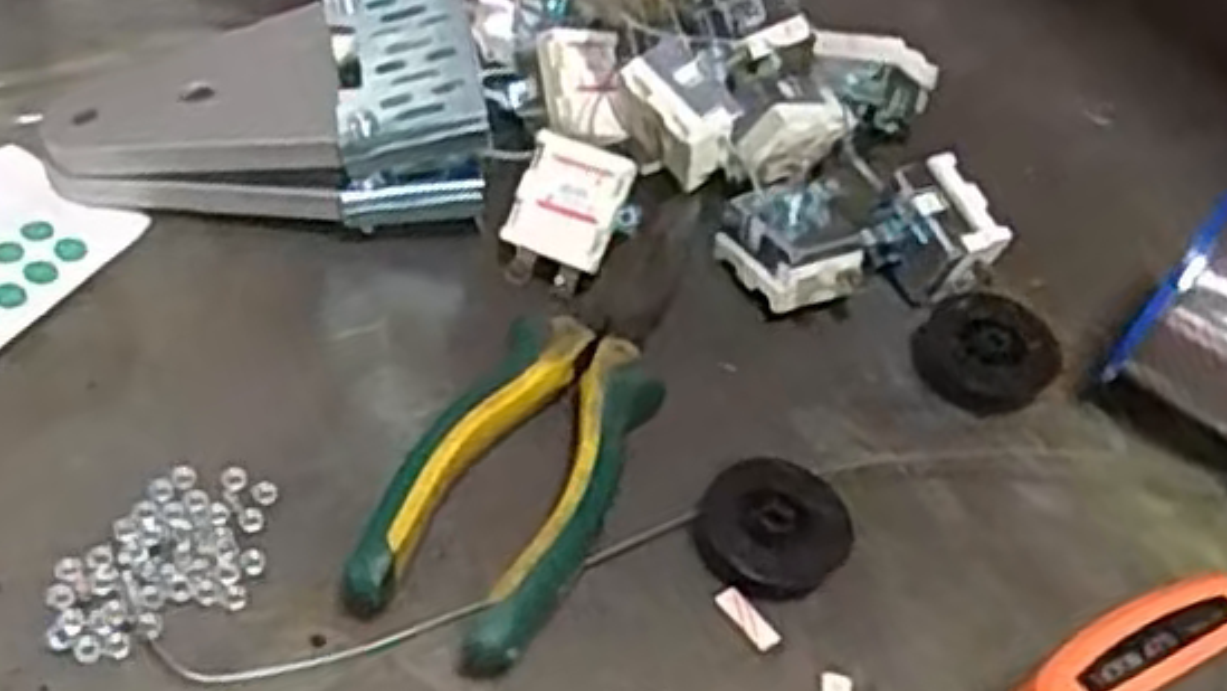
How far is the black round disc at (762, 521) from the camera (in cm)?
36.9
